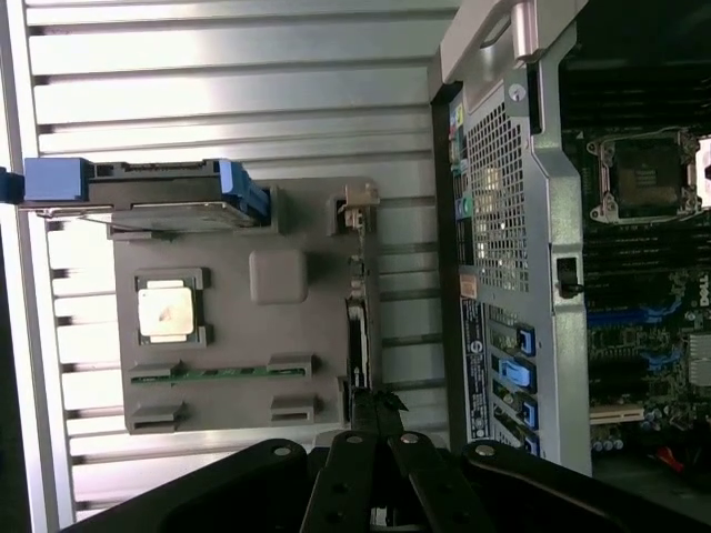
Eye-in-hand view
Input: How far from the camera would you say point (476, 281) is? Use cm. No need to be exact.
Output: around 32 cm
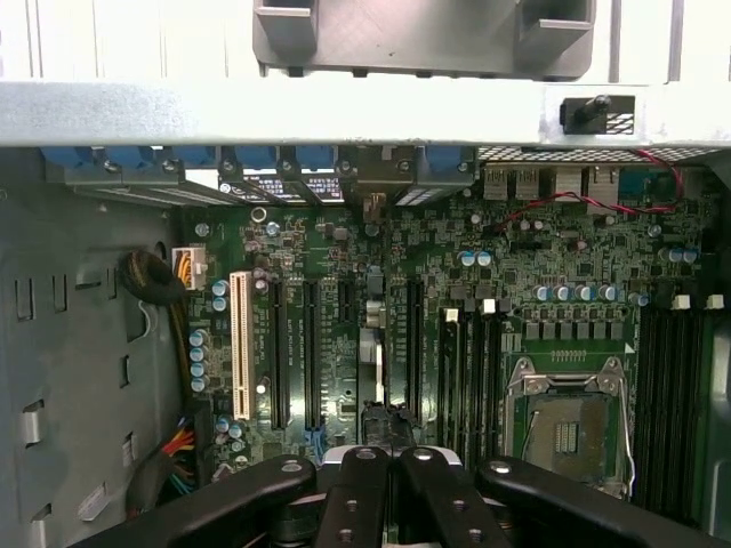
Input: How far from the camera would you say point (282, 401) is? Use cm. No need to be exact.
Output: around 27 cm
